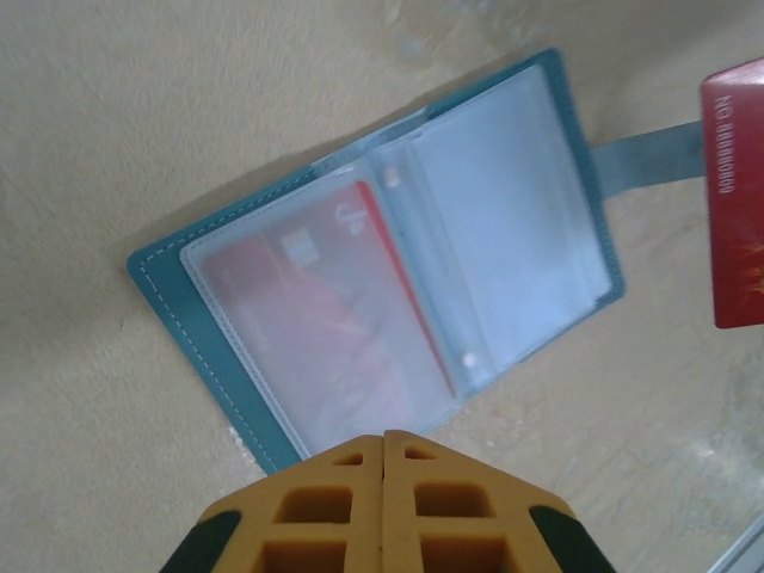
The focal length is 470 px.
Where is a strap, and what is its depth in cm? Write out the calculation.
Position in the image: (651, 158)
Endpoints: (645, 134), (656, 184)
Size in the image = √((656 - 645)² + (184 - 134)²) = 51 px
Physical size ≈ 2.0 cm
Depth = focal length × physical size / size in the image = 470 × 2.0 / 51 = 18.4 cm
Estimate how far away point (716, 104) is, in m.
0.112
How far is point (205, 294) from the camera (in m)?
0.135
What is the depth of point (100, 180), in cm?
12.1
